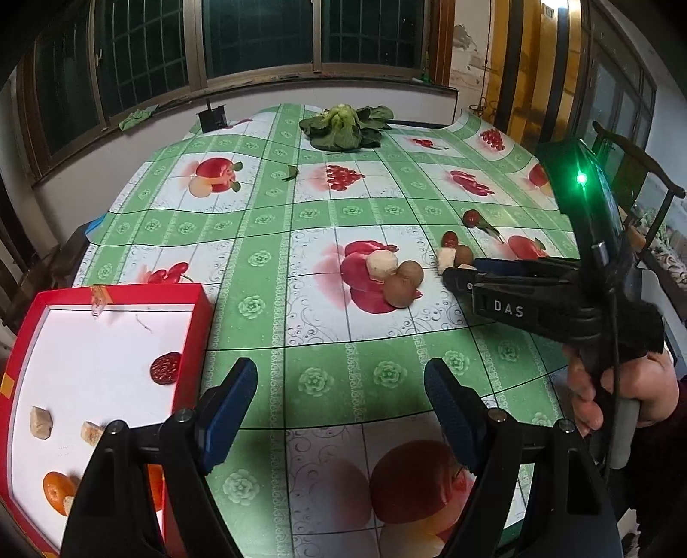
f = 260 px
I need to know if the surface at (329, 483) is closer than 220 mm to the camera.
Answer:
yes
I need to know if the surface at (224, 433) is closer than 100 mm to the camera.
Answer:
yes
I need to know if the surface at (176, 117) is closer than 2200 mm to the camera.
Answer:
yes
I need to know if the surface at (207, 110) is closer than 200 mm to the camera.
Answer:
no
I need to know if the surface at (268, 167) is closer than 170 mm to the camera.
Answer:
no
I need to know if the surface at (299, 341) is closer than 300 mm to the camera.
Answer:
yes
